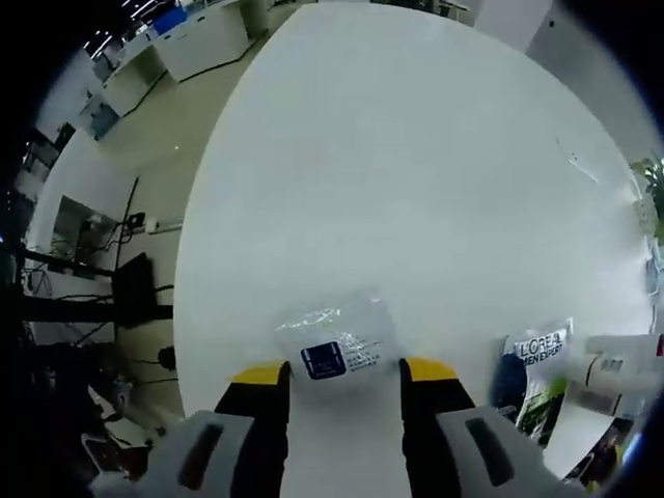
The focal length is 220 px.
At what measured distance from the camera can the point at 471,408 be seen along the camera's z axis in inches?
2.17

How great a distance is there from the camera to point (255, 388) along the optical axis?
0.253ft

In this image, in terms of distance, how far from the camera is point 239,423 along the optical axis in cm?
5.1

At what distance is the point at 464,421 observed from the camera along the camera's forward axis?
48 mm

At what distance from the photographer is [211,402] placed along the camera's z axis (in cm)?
12.6

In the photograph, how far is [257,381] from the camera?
3.24 inches

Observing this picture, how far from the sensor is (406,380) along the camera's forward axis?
0.085 metres

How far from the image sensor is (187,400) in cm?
12.6

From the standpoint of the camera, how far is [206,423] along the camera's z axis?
47mm
